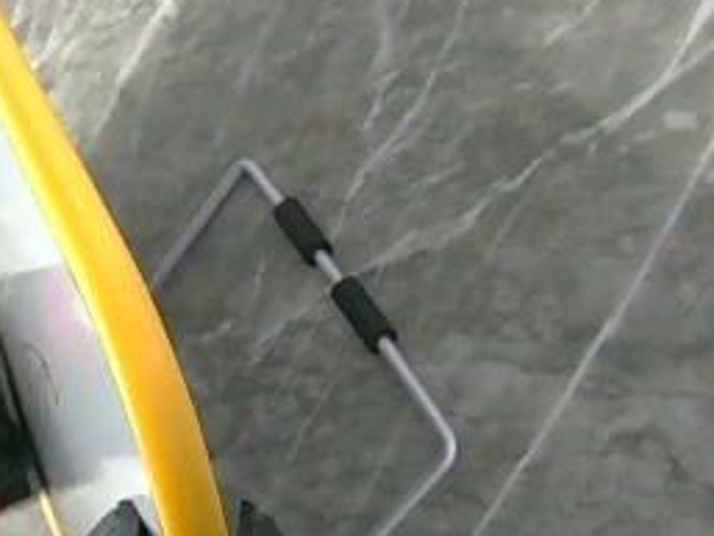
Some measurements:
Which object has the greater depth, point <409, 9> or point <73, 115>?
point <73, 115>
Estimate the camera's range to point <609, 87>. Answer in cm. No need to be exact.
approximately 32 cm
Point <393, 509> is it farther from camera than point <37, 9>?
no
